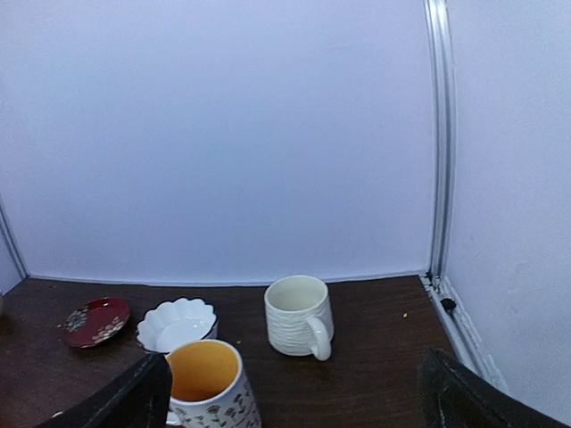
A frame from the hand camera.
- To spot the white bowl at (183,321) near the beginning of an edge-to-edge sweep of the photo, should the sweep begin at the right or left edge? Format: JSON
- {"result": "left"}
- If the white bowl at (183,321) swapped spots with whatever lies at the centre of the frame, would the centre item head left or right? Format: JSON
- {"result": "left"}
